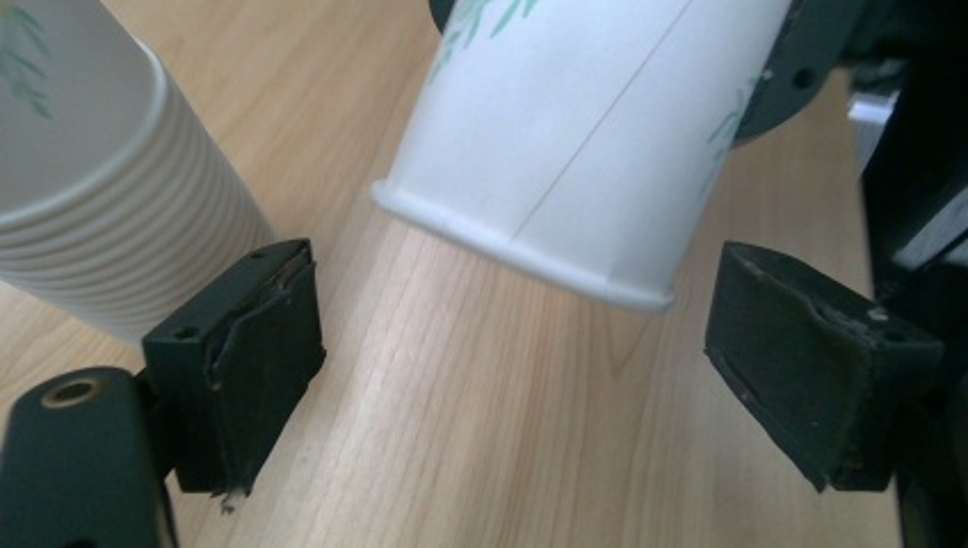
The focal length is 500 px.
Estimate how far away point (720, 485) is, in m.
0.174
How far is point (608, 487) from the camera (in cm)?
17.4
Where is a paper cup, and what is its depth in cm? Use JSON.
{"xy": [578, 108], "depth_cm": 7.7}
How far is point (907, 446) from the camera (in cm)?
6.6
